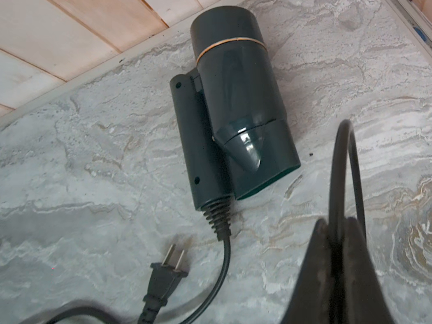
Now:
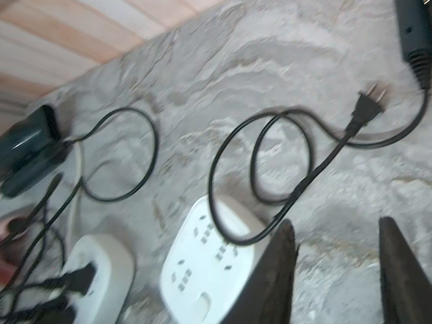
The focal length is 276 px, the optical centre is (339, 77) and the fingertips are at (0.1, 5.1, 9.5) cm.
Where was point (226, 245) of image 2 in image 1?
out of view
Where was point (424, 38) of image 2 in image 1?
[215, 183]
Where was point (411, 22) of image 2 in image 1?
[199, 169]
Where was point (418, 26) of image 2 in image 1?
[207, 171]
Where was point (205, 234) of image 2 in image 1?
out of view
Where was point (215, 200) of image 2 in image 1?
out of view
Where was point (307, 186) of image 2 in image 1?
out of view
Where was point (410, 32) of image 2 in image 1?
[199, 182]
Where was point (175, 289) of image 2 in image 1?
out of view
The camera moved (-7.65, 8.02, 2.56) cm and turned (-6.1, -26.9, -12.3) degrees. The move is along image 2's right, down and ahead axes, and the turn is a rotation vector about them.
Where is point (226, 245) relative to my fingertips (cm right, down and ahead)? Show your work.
In image 1: out of view, so can't triangulate
Depth by eye: about 25.6 cm
Right of the camera: about -10.5 cm
Down from the camera: about 14.6 cm
From the fingertips = (right, down, depth) - fingertips = (-10.5, 14.6, 25.6) - (0.1, 5.1, 9.5) = (-10.6, 9.5, 16.1) cm
Between the fingers? no
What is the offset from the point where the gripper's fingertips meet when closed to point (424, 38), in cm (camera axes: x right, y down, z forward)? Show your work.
In image 1: (215, 183)
Lens distortion: small, but non-square pixels can throw off triangulation
Depth by eye: about 24.5 cm
Right of the camera: about 7.6 cm
Down from the camera: about -3.2 cm
From the fingertips = (right, down, depth) - fingertips = (7.6, -3.2, 24.5) - (0.1, 5.1, 9.5) = (7.5, -8.3, 15.0) cm
Between the fingers? no
